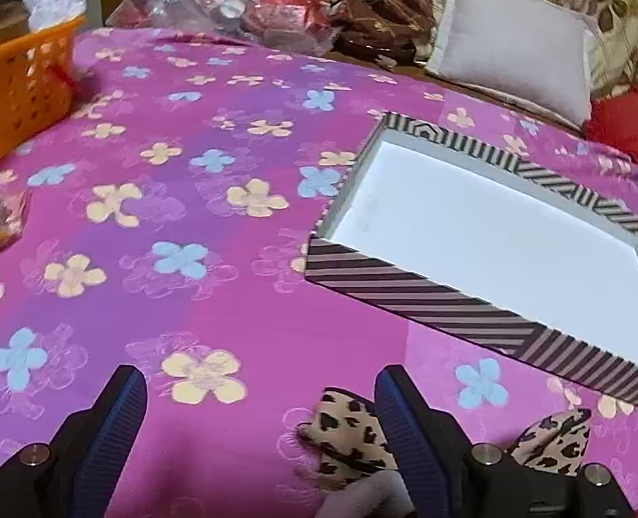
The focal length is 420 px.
- Which is at a greater distance from the camera, the surface at [301, 511] or the surface at [392, 137]?
= surface at [392, 137]
- Which one's nearer, the surface at [477, 102] or the surface at [410, 249]?
= surface at [410, 249]
- How far back from the lens is the surface at [256, 485]? Answer in cm.
= 16.8
- From the camera, how far is the surface at [191, 498]? Answer in cm.
= 15.7
- i need the depth for the surface at [202, 7]
Answer in cm.
= 72.9
- Estimate the distance that separates the surface at [191, 498] and the surface at [202, 7]. Answer in cm.
= 87.6
